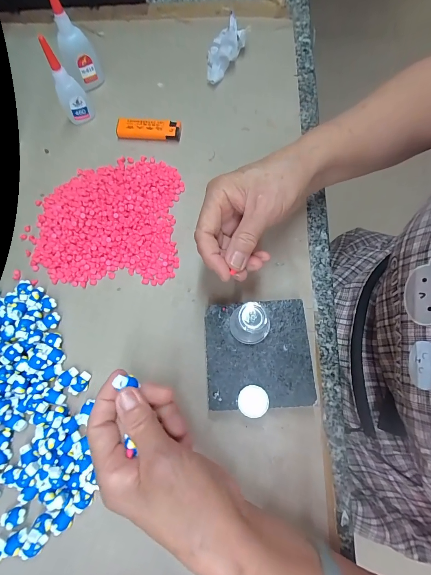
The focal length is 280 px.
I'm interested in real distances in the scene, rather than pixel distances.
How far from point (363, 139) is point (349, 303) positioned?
0.17m

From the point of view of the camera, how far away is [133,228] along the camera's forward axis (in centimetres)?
31.4

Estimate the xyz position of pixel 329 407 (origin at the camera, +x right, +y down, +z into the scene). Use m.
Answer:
(0.111, 0.117, 0.268)

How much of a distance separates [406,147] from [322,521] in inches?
14.40

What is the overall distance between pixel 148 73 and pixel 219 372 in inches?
16.55

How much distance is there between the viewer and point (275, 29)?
41.9cm

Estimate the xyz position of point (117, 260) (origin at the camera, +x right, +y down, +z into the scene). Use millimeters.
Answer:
(-109, -30, 307)

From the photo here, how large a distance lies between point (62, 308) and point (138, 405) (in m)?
0.17

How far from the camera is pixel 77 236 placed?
30.3 centimetres

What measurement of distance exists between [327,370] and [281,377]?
58 mm

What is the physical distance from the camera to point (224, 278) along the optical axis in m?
0.22

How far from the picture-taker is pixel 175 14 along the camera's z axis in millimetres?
437

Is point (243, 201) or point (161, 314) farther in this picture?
point (161, 314)

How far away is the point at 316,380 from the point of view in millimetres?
273

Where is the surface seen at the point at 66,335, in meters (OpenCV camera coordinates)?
(-0.157, 0.050, 0.290)

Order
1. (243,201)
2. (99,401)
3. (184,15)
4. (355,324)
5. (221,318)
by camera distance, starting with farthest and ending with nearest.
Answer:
(184,15) → (355,324) → (221,318) → (243,201) → (99,401)

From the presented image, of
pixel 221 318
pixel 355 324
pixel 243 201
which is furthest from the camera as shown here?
pixel 355 324

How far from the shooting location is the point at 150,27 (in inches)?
16.67

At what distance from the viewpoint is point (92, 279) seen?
30.4cm

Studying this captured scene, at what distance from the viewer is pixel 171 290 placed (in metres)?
0.30

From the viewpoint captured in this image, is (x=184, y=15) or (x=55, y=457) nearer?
(x=55, y=457)

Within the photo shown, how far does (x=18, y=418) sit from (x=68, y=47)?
431 millimetres

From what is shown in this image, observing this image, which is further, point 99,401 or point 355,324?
point 355,324
